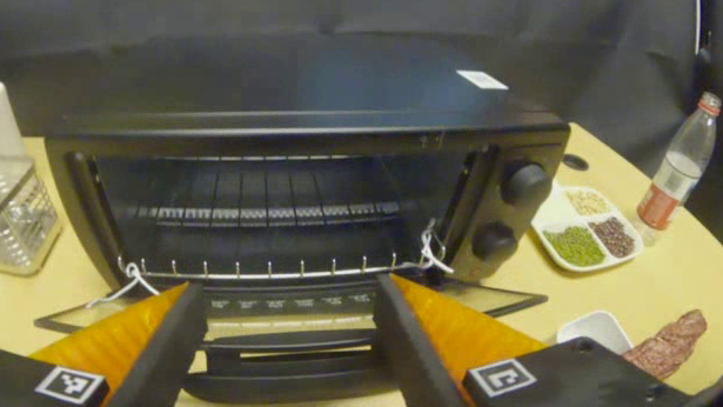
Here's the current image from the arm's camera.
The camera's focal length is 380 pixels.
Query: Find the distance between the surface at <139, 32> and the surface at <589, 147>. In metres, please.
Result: About 0.793 metres apart.
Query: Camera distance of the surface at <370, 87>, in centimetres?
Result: Its depth is about 24.4 centimetres.
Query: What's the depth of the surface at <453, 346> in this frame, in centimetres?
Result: About 10.6 centimetres from the camera.
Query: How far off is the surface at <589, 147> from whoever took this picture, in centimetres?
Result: Approximately 61.8 centimetres.
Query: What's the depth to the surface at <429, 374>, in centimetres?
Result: Maybe 9.2 centimetres.
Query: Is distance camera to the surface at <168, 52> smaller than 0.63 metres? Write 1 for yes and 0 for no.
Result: 1
